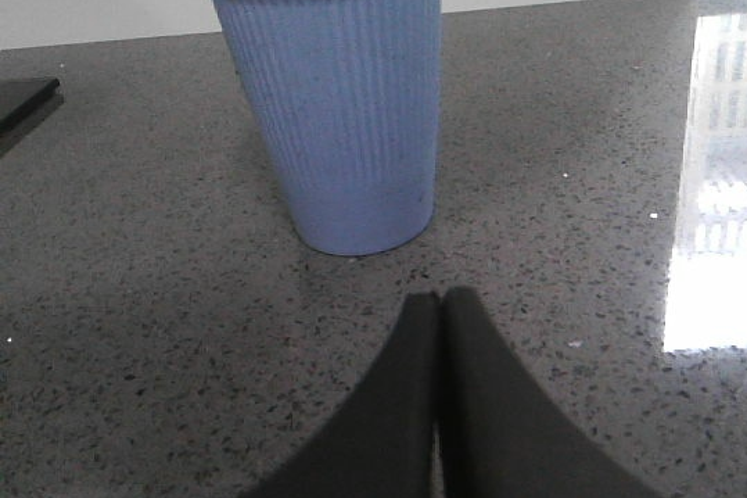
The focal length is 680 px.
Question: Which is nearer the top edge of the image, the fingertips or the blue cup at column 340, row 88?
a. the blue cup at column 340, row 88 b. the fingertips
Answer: a

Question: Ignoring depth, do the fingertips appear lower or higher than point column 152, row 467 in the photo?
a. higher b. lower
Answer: a

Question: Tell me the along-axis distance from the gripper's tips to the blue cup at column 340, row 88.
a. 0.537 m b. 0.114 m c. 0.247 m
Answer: b

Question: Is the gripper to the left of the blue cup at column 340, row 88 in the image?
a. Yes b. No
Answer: b

